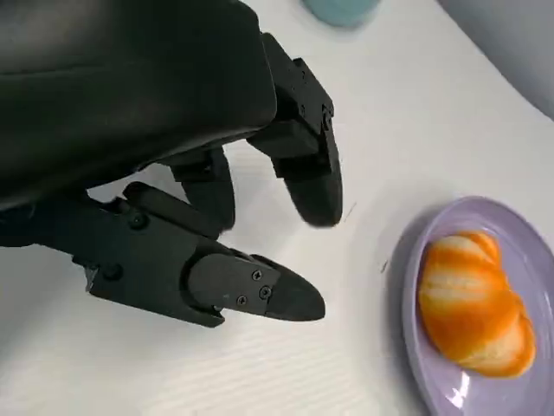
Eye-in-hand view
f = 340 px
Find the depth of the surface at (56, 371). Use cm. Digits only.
15.5
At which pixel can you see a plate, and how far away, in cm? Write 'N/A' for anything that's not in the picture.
(421, 373), 21.1cm
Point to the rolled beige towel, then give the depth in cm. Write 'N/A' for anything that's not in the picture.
N/A
